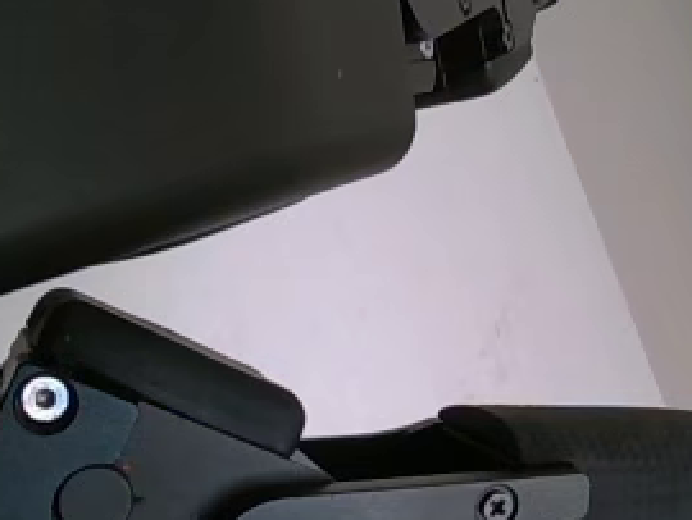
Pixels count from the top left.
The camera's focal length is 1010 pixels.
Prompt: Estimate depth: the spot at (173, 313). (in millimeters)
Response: 234 millimeters

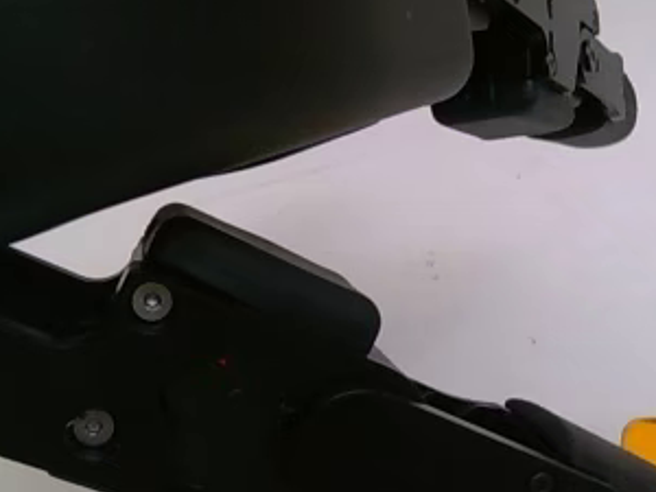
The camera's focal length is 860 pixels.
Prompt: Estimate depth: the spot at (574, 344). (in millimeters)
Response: 264 millimeters

